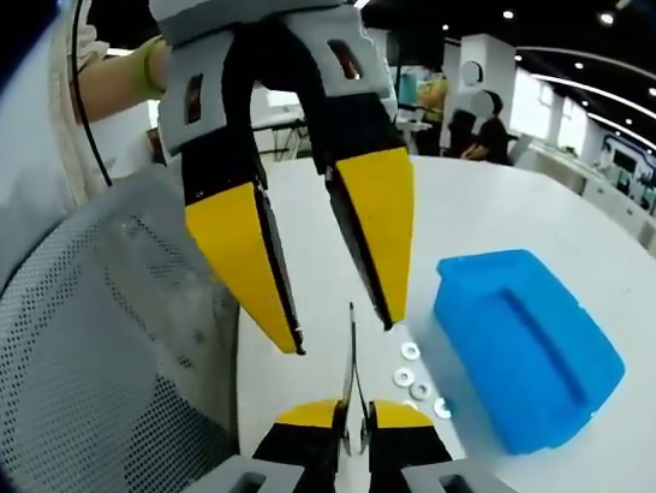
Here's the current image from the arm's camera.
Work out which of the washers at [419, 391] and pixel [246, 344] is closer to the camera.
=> The washers at [419, 391]
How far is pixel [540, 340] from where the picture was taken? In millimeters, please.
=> 165 millimeters
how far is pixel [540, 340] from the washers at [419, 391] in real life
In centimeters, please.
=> 13.7 centimeters
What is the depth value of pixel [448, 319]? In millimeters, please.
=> 185 millimeters
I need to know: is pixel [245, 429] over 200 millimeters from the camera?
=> Nope
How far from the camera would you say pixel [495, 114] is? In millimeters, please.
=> 1470 millimeters
